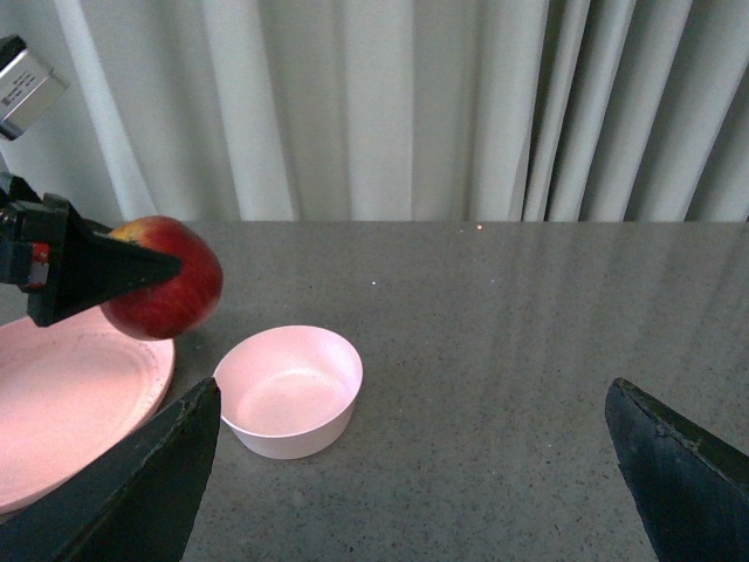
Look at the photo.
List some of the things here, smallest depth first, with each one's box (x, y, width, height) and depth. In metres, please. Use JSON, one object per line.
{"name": "pink bowl", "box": [214, 325, 149, 134], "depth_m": 0.419}
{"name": "pink plate", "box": [0, 308, 174, 206], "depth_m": 0.422}
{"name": "white curtain", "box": [0, 0, 749, 222], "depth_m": 0.596}

